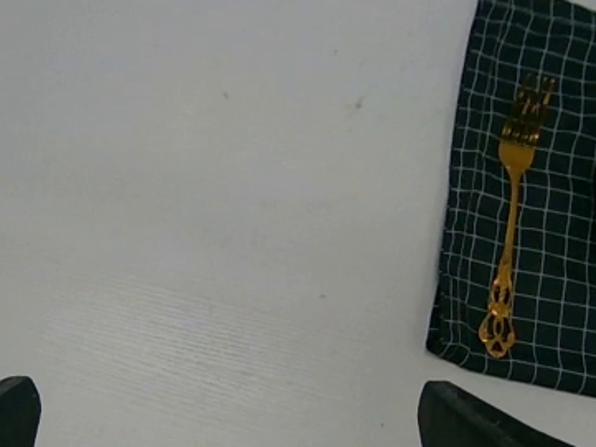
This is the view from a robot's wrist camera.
left/right shift for the fork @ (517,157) (mm): 192 to the right
the fork forward distance from tips along the gripper's pointing direction (mm): 296
